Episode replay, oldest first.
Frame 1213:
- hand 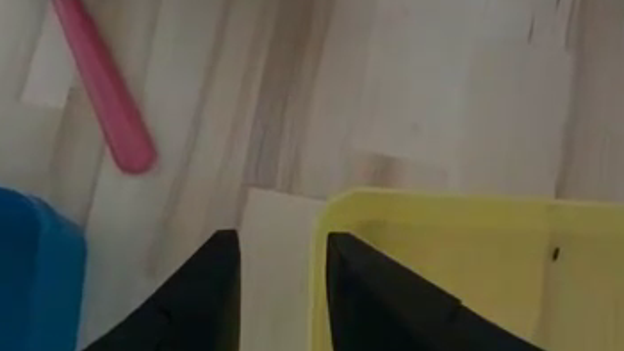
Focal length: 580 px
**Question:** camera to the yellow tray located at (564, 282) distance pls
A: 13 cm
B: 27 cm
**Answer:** B

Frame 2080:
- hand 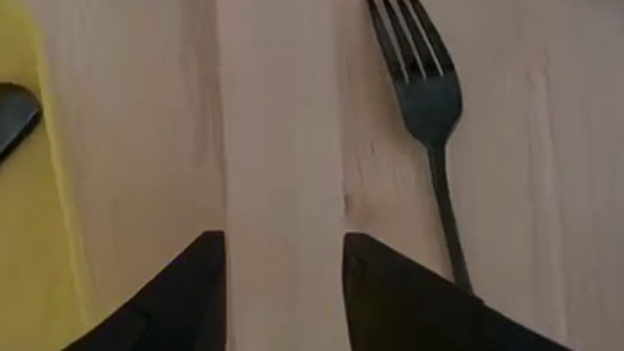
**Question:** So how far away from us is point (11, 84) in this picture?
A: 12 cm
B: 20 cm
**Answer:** B

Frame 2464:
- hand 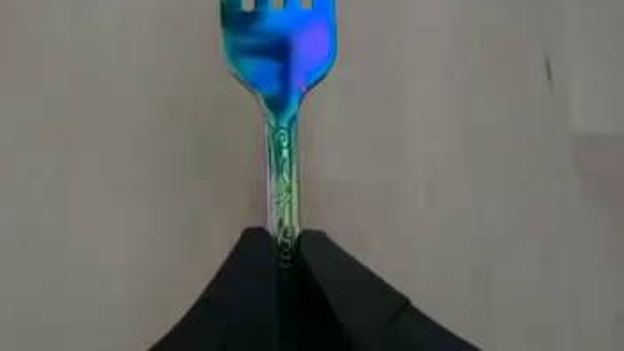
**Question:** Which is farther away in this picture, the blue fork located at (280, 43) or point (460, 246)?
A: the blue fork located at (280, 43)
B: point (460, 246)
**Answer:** B

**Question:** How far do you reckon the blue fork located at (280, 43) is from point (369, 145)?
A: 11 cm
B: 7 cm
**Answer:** B

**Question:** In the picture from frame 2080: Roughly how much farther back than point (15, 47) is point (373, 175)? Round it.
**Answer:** 4 cm.

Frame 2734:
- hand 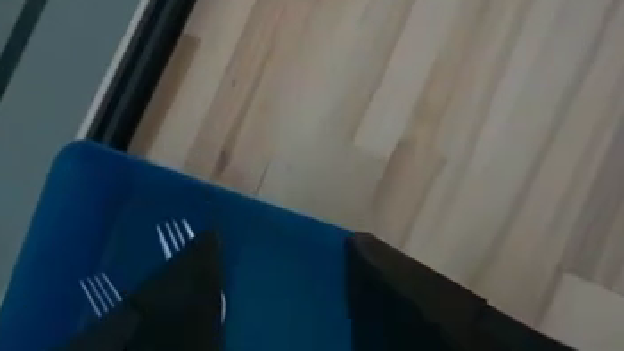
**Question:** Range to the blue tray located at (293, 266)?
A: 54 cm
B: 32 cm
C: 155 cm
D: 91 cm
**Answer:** B

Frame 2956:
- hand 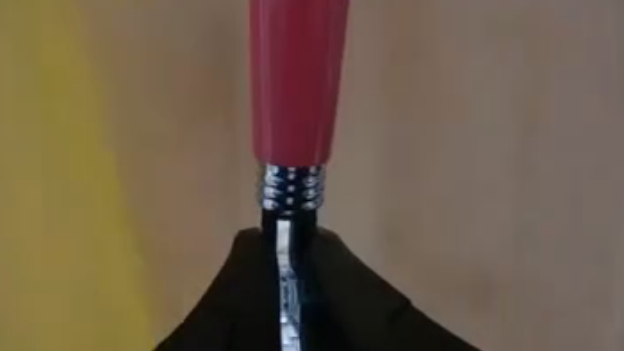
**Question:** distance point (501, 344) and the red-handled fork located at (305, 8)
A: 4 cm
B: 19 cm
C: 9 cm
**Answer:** B

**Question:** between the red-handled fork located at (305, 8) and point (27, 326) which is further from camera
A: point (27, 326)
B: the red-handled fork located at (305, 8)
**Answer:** A

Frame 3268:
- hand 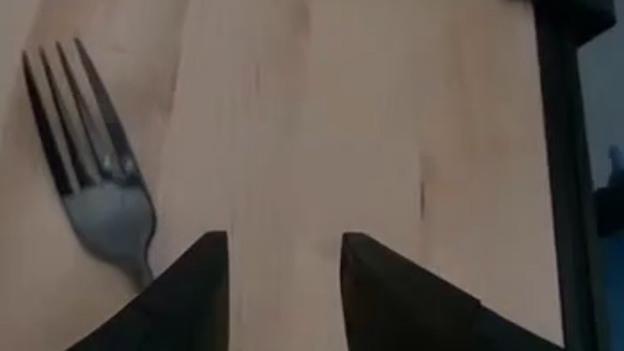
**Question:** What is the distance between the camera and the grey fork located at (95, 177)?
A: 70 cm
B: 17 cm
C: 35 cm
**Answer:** B

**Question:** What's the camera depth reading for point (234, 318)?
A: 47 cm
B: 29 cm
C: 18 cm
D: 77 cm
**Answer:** C

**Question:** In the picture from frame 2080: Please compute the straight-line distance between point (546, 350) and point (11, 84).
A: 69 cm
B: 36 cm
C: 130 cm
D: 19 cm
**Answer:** D

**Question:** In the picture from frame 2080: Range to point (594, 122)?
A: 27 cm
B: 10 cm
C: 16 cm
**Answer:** A

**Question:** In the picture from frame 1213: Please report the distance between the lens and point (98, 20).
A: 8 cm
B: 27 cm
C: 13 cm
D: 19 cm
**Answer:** B

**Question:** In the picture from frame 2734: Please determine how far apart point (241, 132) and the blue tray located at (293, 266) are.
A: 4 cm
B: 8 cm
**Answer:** B

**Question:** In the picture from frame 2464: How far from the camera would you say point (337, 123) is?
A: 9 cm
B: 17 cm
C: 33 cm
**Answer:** B

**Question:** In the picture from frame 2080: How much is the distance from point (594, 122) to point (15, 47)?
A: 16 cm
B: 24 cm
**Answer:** B

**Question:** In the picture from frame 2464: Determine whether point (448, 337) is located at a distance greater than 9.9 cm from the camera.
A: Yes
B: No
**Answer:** B

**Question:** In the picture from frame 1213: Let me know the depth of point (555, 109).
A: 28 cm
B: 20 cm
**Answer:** A

